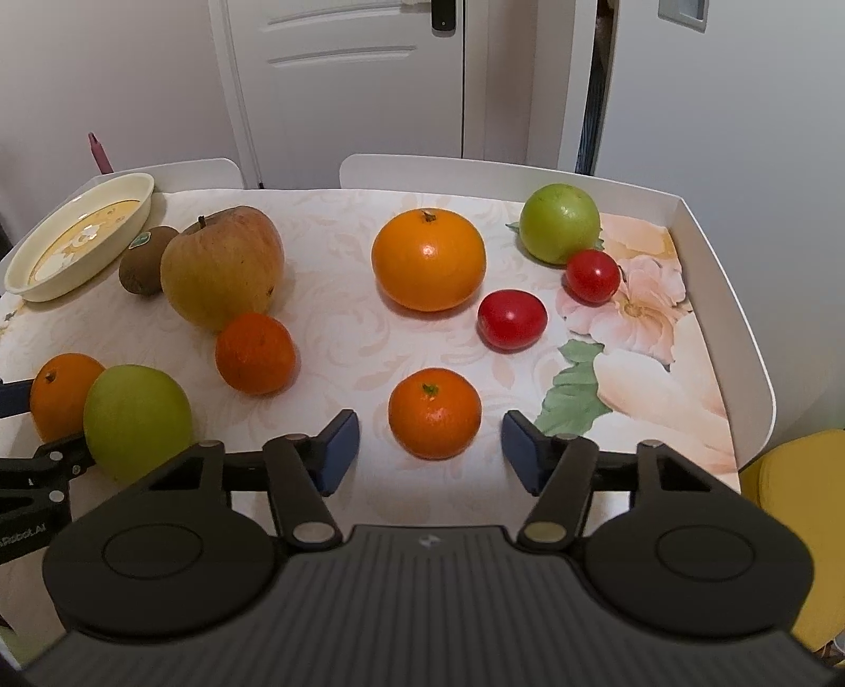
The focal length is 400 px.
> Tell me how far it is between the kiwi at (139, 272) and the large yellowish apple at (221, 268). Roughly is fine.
11 cm
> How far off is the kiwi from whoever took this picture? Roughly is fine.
22 cm
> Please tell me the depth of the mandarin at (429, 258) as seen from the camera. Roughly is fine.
19 cm
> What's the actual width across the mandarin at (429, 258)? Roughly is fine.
6 cm
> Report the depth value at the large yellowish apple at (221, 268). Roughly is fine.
17 cm
